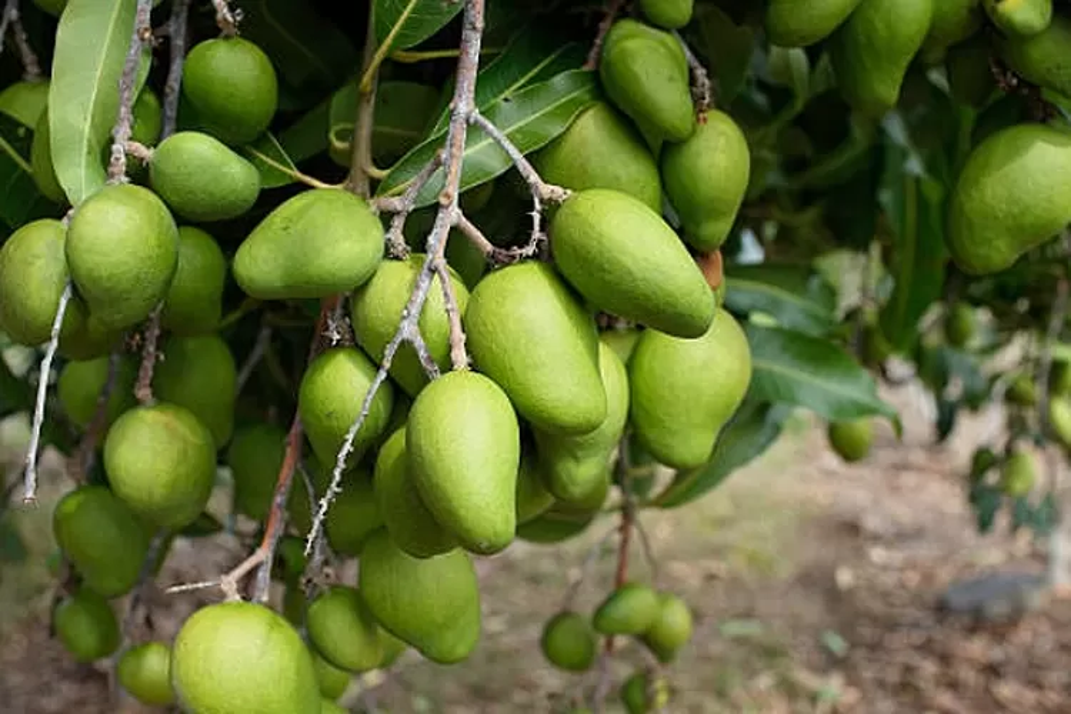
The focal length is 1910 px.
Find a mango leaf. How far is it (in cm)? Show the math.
Location: (514, 122)
Edges: (377, 193), (594, 82)
Apparent size = √((594 - 377)² + (193 - 82)²) = 244 px
Real size ≈ 14.7 cm
Depth = focal length · real size / apparent size = 1910 · 14.7 / 244 = 115.1 cm
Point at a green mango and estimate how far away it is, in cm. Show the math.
Location: (467, 459)
Edges: (450, 373), (484, 553)
Apparent size = √((484 - 450)² + (553 - 373)²) = 183 px
Real size ≈ 9.3 cm
Depth = focal length · real size / apparent size = 1910 · 9.3 / 183 = 97.1 cm
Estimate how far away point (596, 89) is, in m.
1.19
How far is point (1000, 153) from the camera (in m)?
1.20
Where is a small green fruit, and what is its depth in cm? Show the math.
Location: (194, 182)
Edges: (153, 156), (256, 200)
Apparent size = √((256 - 153)² + (200 - 156)²) = 112 px
Real size ≈ 6.3 cm
Depth = focal length · real size / apparent size = 1910 · 6.3 / 112 = 107.4 cm
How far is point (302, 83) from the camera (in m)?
1.34
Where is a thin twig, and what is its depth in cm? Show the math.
Location: (43, 397)
Edges: (23, 500), (69, 283)
Apparent size = √((69 - 23)² + (500 - 283)²) = 222 px
Real size ≈ 11.6 cm
Depth = focal length · real size / apparent size = 1910 · 11.6 / 222 = 99.8 cm
